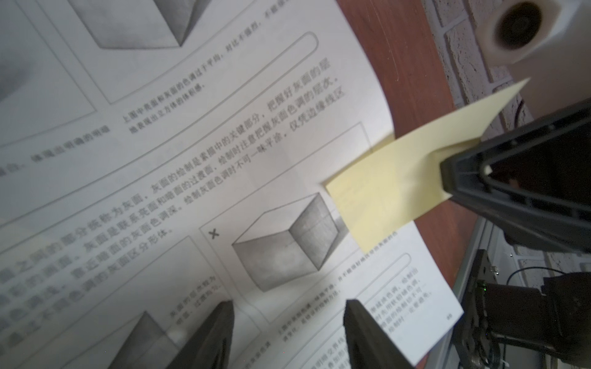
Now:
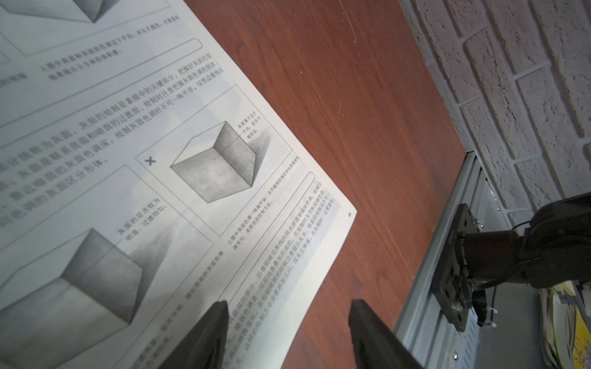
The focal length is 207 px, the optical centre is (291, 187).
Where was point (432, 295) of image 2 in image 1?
[452, 346]
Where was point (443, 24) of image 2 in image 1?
[476, 70]
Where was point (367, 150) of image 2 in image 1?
hidden
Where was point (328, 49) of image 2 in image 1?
hidden
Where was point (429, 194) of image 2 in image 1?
[452, 240]
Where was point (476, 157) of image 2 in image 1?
hidden
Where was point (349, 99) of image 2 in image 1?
hidden
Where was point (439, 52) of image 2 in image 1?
[468, 95]
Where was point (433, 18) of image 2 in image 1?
[466, 62]
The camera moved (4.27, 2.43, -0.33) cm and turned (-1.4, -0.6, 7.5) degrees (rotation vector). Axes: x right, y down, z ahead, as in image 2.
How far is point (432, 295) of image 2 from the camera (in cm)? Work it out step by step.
In image 1: (452, 346)
Lens distortion: small, but non-square pixels can throw off triangulation
Depth ≈ 24.6 cm
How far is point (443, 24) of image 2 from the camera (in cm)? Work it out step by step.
In image 1: (476, 70)
Lens distortion: small, but non-square pixels can throw off triangulation
Depth ≈ 41.1 cm
